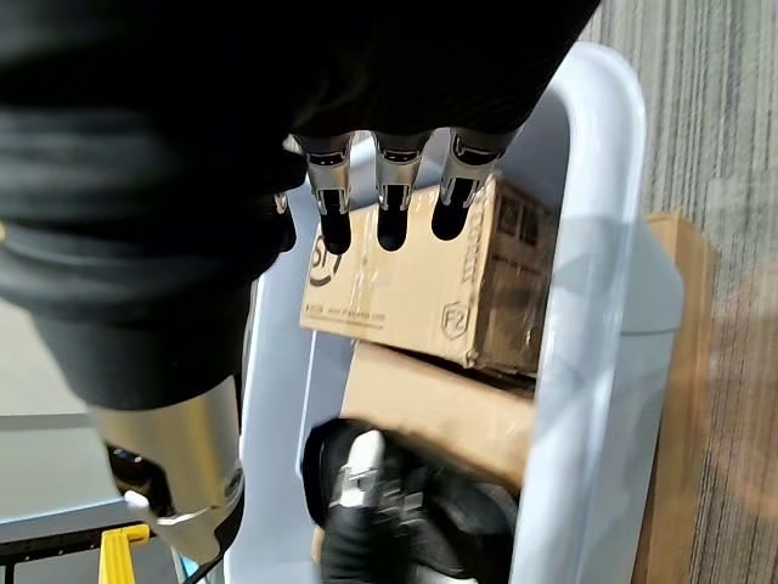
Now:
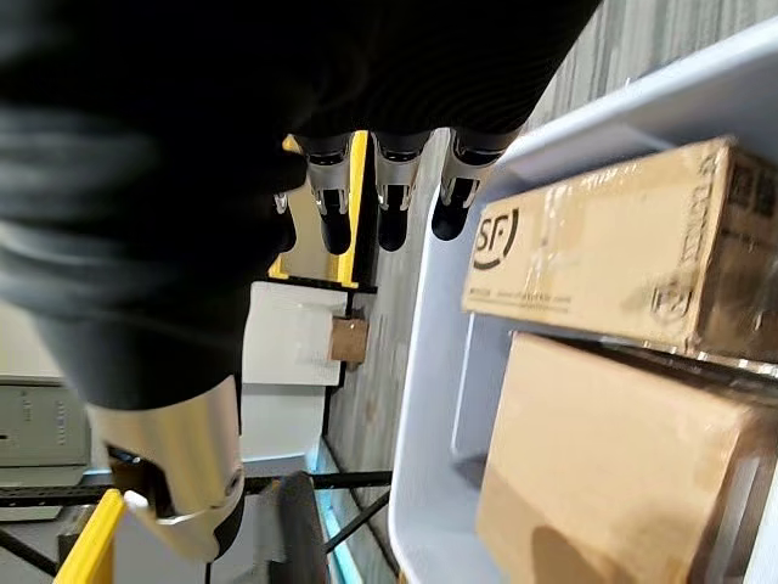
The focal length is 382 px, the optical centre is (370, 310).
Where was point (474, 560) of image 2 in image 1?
out of view
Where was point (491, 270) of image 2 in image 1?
[323, 287]
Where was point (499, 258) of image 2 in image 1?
[329, 275]
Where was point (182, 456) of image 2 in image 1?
on the gripper
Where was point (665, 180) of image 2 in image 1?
hidden
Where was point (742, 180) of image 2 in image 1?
[509, 211]
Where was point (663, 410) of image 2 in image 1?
[458, 420]
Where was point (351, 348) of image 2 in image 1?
hidden
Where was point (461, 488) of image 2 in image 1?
[305, 513]
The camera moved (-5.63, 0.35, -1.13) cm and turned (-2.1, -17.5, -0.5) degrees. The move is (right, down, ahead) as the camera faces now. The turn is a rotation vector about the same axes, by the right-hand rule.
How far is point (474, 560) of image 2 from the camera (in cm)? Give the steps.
Match in image 1: out of view, so can't triangulate
Depth ≈ 47.5 cm
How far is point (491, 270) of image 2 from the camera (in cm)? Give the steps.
Match in image 1: (323, 287)
Lens distortion: small
With the camera's turn undone = (323, 287) rotated by (2.1, 17.5, 0.5) degrees = (441, 273)
Shift in x = 441 − 491 = -50 px
Pixels from centre = 441 − 370 = 71 px
Depth = (focal length × move right − pixels from centre × move ahead) / shift = (382 × (-5.63) − 71 × (-1.13)) / (-50) = (-2150.66 − (-80.23)) / (-50) = -2070.43 / (-50) = 41.4 cm
